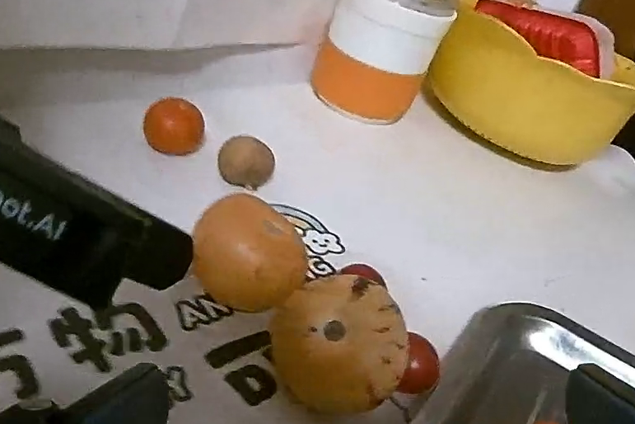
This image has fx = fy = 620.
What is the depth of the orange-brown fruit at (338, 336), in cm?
21.6
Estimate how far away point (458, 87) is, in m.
0.462
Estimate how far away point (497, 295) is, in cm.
32.7
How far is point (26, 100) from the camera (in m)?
0.299
